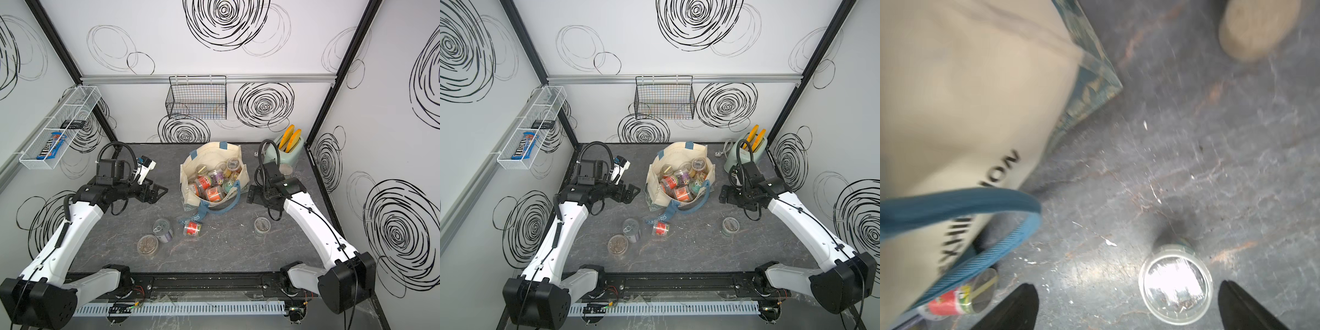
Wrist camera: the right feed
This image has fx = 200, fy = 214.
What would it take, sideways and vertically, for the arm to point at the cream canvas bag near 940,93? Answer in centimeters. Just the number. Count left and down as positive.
[9.3, -7.9]
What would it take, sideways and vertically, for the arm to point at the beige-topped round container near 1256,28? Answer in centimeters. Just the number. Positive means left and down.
[-11.9, -12.1]
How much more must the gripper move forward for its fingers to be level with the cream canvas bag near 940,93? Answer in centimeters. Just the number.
4.2
